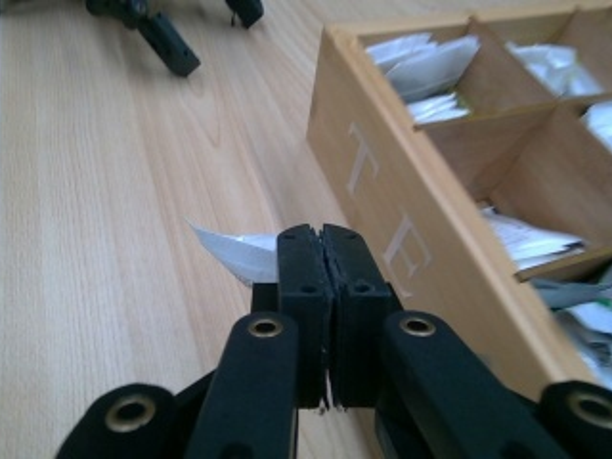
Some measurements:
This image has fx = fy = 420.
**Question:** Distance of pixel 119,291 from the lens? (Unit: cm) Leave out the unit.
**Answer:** 19.4

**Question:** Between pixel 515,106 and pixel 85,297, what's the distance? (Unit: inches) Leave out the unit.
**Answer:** 8.9

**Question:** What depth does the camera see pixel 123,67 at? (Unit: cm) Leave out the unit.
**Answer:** 28.9

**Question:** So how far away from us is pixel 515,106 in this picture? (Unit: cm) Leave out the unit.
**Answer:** 20.6

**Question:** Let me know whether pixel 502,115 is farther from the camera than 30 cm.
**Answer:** no

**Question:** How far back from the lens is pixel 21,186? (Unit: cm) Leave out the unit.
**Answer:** 22.2

